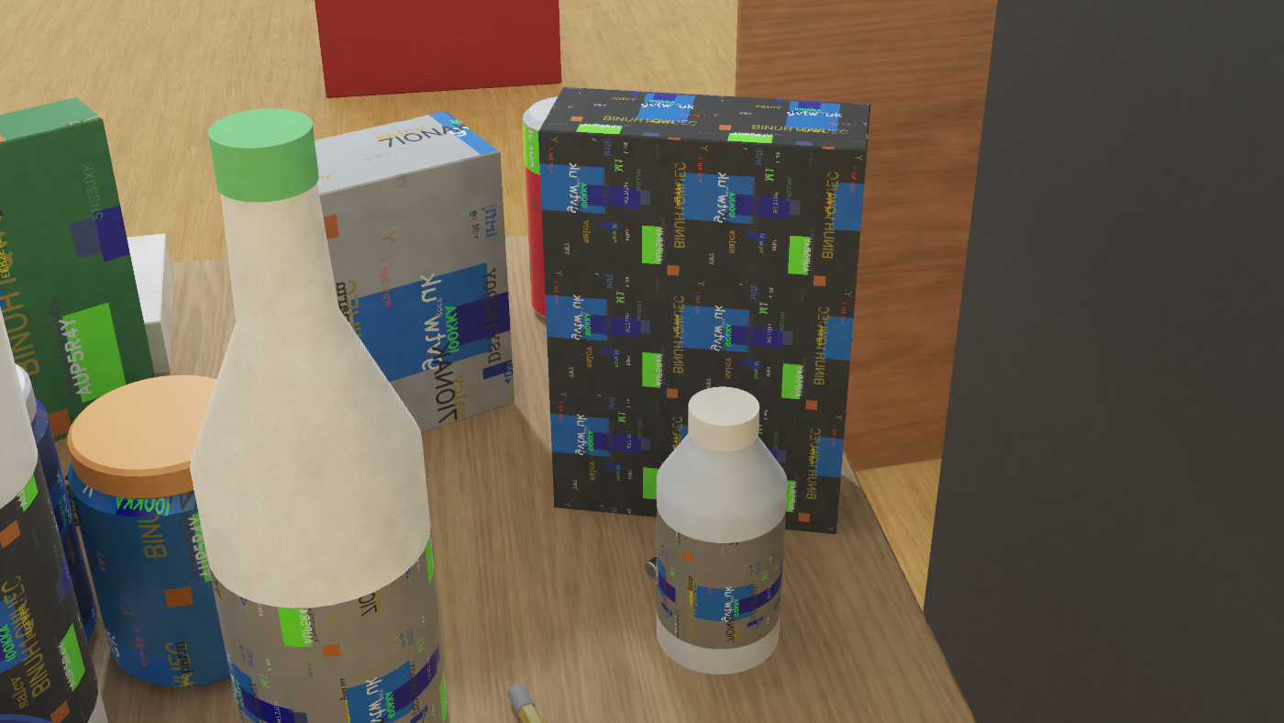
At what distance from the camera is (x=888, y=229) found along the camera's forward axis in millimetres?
2145

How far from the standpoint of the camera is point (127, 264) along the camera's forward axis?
816 mm

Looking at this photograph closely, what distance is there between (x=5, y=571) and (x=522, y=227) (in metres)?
2.592

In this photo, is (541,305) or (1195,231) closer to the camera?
(1195,231)

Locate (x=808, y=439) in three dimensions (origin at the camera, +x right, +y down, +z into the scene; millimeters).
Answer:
(81, 38, 734)

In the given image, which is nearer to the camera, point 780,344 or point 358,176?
point 780,344

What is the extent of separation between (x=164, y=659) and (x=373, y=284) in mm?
222

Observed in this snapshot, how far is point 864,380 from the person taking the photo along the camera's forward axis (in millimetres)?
2273

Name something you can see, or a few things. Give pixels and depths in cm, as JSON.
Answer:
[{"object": "bottle", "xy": [309, 468], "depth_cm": 46.8}, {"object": "box", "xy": [698, 283], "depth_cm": 69.9}]

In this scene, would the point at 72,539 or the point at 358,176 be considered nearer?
the point at 72,539

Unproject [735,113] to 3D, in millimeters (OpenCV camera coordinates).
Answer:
(43, -113, 688)

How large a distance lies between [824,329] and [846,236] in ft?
0.163

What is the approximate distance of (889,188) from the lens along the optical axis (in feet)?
6.924

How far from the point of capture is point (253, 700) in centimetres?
52.0

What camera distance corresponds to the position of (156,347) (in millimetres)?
886

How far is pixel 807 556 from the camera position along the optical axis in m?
0.747

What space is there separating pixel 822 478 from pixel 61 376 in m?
0.416

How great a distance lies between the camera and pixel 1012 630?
1104mm
